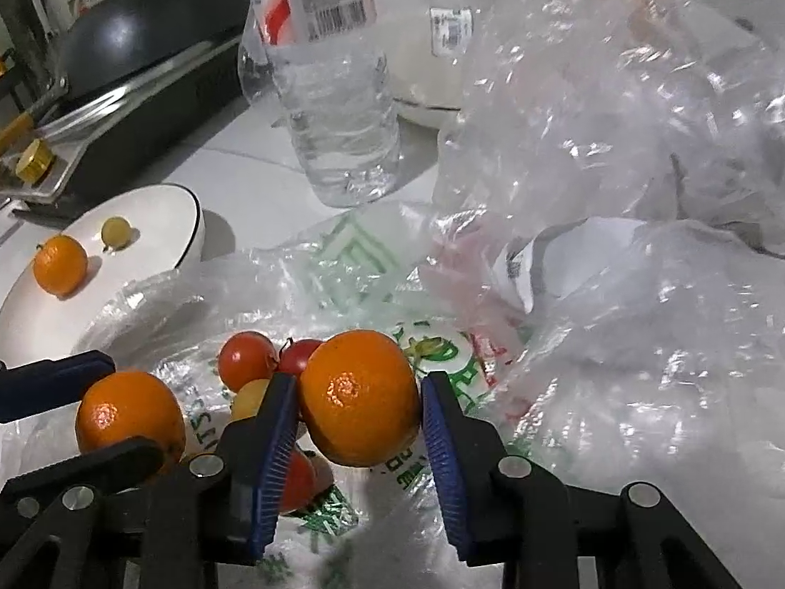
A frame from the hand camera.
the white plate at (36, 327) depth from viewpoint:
250 millimeters.
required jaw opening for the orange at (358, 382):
32 millimeters.
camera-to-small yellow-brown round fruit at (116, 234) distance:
286 millimeters.
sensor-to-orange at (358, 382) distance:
112 millimeters.
